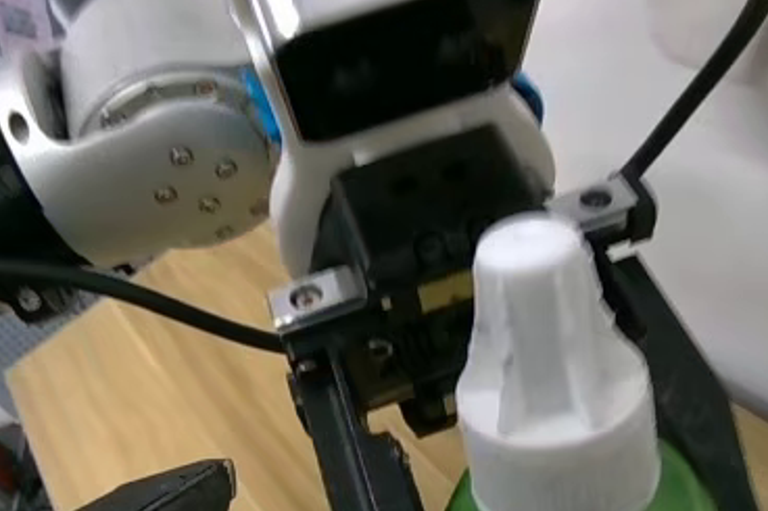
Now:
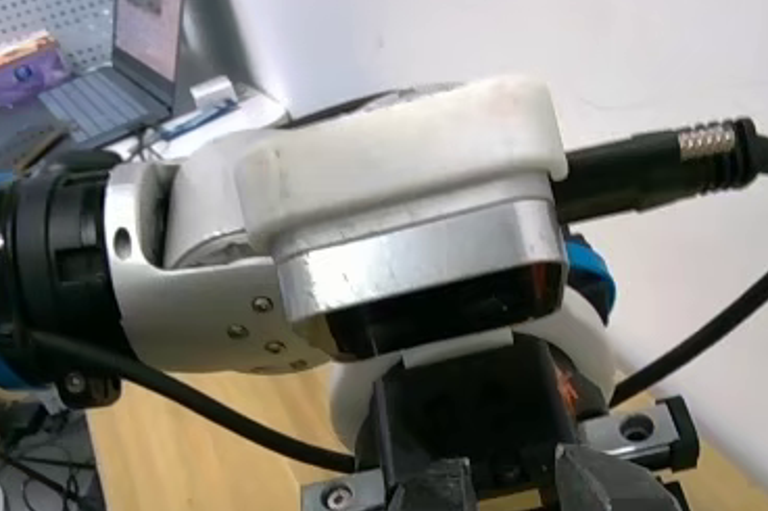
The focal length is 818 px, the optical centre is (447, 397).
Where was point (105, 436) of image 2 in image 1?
[58, 491]
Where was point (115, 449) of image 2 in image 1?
[70, 501]
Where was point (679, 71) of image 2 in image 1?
out of view
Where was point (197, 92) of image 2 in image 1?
hidden
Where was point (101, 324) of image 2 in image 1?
moved
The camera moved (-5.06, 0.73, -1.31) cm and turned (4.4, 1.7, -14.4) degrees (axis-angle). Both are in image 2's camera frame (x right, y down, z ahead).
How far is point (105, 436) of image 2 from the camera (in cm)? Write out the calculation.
Match in image 1: (58, 491)
Lens distortion: small
Corrected for the turn = (58, 491) rotated by (-4.4, -1.7, 14.4) degrees = (6, 451)
Disparity in x = 6 - 105 = -99 px
Pixels from centre = 6 - 447 = -441 px
Depth = (focal length * move right - pixels from centre * move ahead) / disparity = (818 * (-5.06) - (-441) * (-1.31)) / (-99) = (-4139.08 - 577.71) / (-99) = -4716.79 / (-99) = 47.6 cm
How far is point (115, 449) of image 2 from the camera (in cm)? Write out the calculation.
Match in image 1: (70, 501)
Lens distortion: small
Corrected for the turn = (70, 501) rotated by (-4.4, -1.7, 14.4) degrees = (15, 464)
Disparity in x = 15 - 115 = -100 px
Pixels from centre = 15 - 447 = -432 px
Depth = (focal length * move right - pixels from centre * move ahead) / disparity = (818 * (-5.06) - (-432) * (-1.31)) / (-100) = (-4139.08 - 565.92) / (-100) = -4705 / (-100) = 47.0 cm
